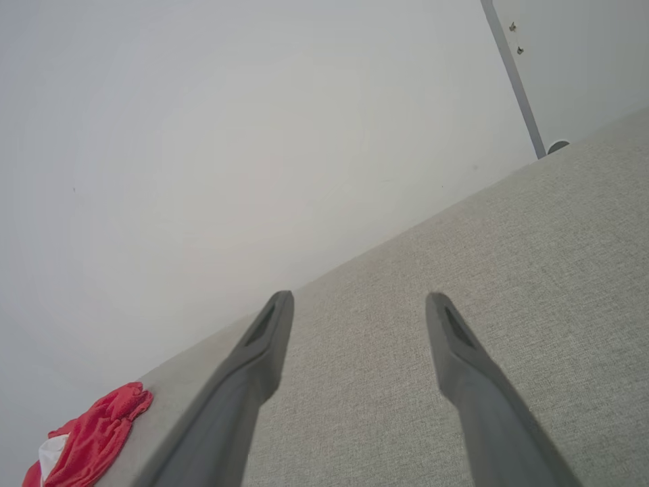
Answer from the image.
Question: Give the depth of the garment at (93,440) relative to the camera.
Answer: 0.416 m.

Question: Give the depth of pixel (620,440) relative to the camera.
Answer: 0.130 m.

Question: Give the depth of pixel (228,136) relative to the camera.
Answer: 0.599 m.

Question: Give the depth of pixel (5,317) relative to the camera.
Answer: 0.881 m.

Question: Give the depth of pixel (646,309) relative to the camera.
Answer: 0.165 m.

